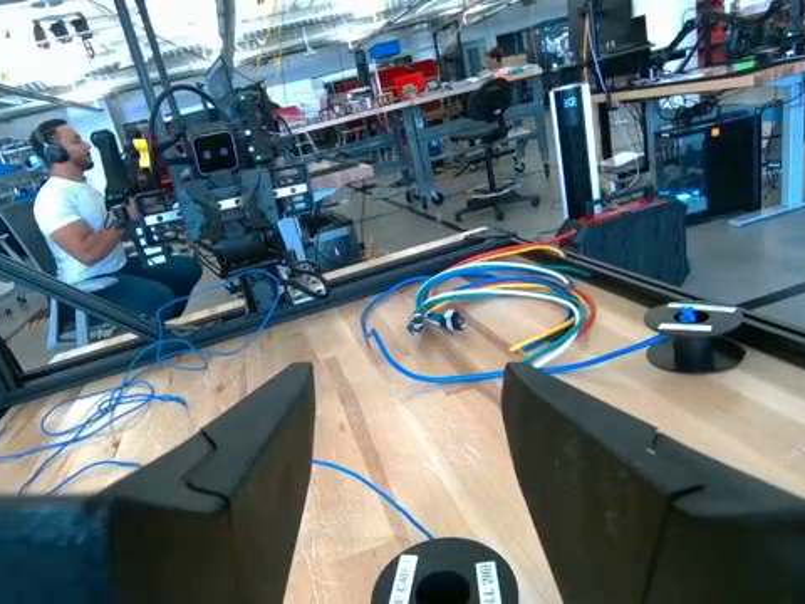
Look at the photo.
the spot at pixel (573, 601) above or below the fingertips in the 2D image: Below.
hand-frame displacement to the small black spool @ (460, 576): 37 millimetres to the right, then 160 millimetres down, then 97 millimetres forward.
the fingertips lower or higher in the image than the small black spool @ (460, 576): Higher.
